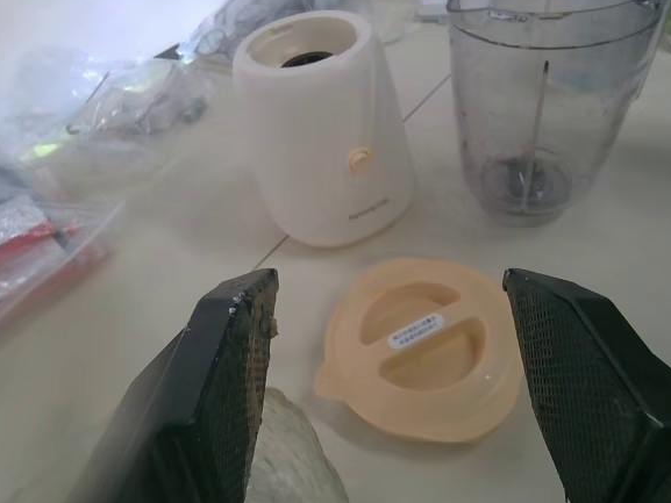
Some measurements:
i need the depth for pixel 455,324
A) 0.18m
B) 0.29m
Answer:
B) 0.29m
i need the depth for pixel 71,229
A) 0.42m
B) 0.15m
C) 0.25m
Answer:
A) 0.42m
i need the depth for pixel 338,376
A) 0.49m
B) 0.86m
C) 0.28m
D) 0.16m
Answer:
C) 0.28m
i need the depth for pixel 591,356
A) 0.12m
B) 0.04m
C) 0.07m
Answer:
C) 0.07m
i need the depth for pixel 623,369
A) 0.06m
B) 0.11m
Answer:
A) 0.06m
